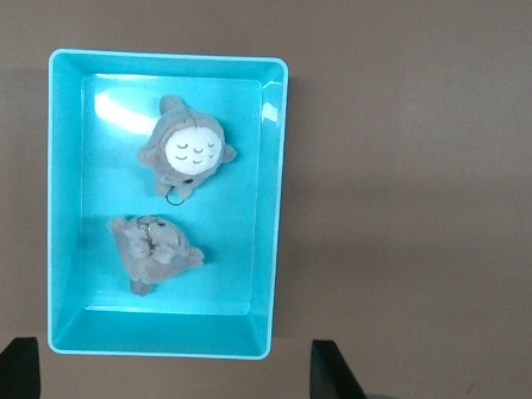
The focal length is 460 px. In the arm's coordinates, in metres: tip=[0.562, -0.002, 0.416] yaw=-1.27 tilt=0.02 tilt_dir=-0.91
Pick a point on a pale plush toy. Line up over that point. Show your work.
Pale plush toy: pixel (156, 251)
Spot straight below the gripper: (188, 215)
Gap right in the picture ≈ -0.034 m
Gap up in the picture ≈ -0.029 m
Picture right, in the arm's axes = (cos(yaw), sin(yaw)) = (cos(-1.27), sin(-1.27)) = (0.296, -0.955)
Picture up, in the arm's axes = (-sin(yaw), cos(yaw)) = (0.955, 0.296)
Move = gap right × picture right + gap up × picture up = -0.034 × (0.296, -0.955) + (-0.029) × (0.955, 0.296) = (-0.038, 0.024) m
Target = tip + move = (0.562, -0.002) + (-0.038, 0.024) = (0.524, 0.022) m
Distance to move = √((-0.038)² + 0.024²) = 0.045 m
Already lined up (within 0.02 m)? 0.045 ≥ 0.02, so no
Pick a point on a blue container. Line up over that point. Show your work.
Blue container: pixel (208, 312)
Spot straight below the gripper: (188, 215)
Gap right in the picture ≈ 0.024 m
Gap up in the picture ≈ -0.129 m
Picture right, in the arm's axes = (cos(yaw), sin(yaw)) = (cos(-1.27), sin(-1.27)) = (0.296, -0.955)
Picture up, in the arm's axes = (-sin(yaw), cos(yaw)) = (0.955, 0.296)
Move = gap right × picture right + gap up × picture up = 0.024 × (0.296, -0.955) + (-0.129) × (0.955, 0.296) = (-0.116, -0.061) m
Target = tip + move = (0.562, -0.002) + (-0.116, -0.061) = (0.446, -0.063) m
Distance to move = √((-0.116)² + (-0.061)²) = 0.131 m
Already lined up (within 0.02 m)? 0.131 ≥ 0.02, so no
